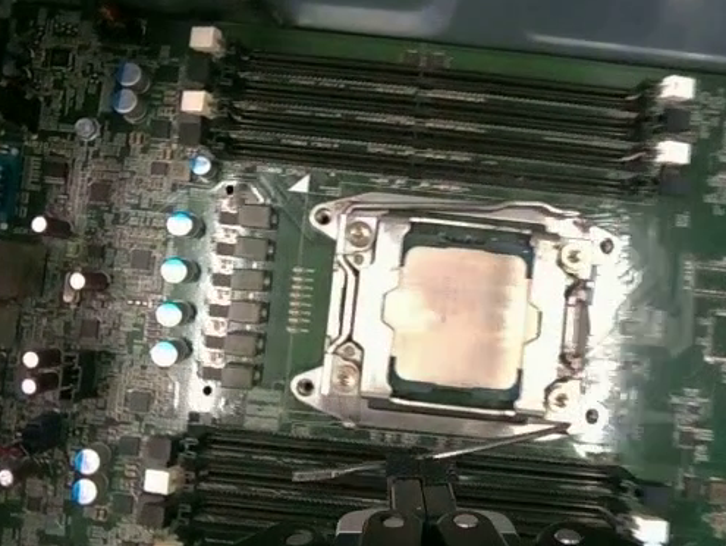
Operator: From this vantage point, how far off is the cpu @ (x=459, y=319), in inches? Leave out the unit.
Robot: 7.3
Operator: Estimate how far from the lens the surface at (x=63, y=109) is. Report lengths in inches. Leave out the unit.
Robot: 7.8
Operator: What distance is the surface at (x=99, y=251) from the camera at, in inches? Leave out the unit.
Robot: 7.7
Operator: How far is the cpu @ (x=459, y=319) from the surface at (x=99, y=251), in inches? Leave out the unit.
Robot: 4.8
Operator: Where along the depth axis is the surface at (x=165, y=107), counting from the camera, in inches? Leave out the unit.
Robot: 7.8
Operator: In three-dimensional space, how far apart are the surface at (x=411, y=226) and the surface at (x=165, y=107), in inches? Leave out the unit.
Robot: 3.7
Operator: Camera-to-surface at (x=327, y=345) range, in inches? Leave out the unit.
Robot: 7.4
